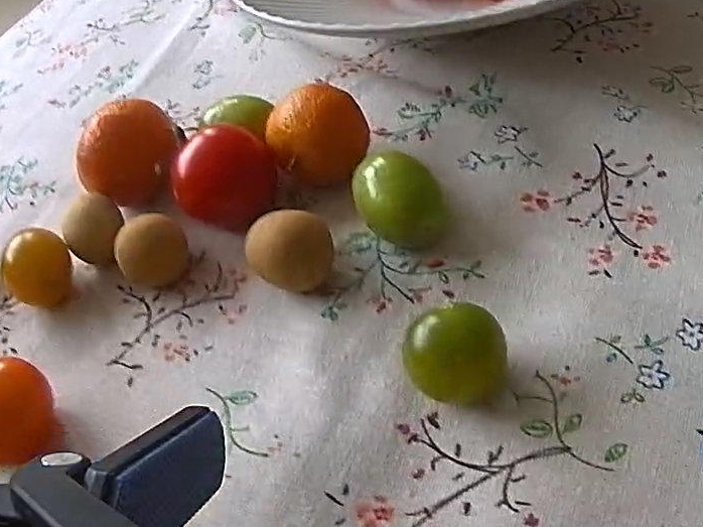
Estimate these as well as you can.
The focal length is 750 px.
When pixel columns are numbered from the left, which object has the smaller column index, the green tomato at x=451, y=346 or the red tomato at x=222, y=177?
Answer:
The red tomato
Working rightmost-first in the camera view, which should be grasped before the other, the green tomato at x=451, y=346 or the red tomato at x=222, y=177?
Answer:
The green tomato
